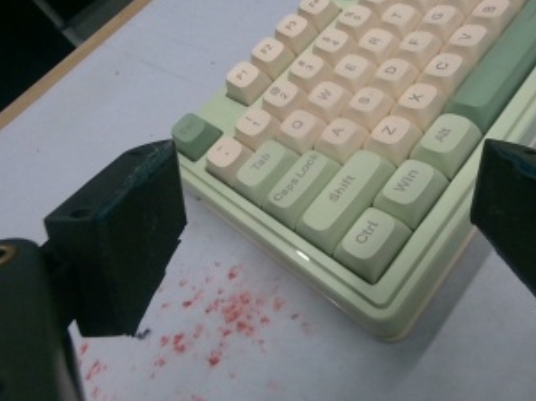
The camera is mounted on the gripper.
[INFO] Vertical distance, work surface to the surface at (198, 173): 1.1 in
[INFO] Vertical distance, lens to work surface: 5.6 in
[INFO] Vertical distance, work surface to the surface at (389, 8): 1.3 in
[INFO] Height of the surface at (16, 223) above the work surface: 0.0 in
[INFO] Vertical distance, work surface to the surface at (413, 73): 1.1 in
